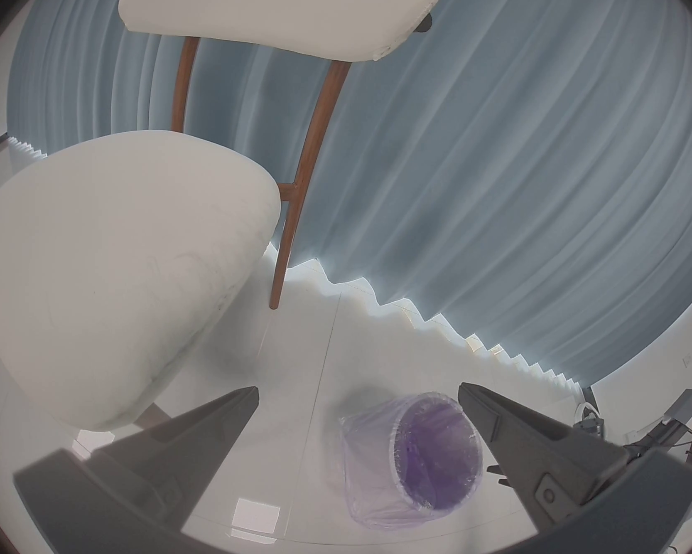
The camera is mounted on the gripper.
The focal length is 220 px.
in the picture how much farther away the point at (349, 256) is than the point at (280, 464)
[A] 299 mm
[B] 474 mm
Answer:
[A] 299 mm
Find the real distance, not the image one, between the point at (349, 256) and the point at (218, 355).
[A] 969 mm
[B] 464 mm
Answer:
[B] 464 mm
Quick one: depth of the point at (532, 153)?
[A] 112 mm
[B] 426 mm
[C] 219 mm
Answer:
[B] 426 mm
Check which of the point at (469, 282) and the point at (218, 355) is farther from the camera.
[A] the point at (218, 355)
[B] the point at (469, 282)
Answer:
[B] the point at (469, 282)
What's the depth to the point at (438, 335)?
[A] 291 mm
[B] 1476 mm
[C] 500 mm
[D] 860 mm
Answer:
[D] 860 mm
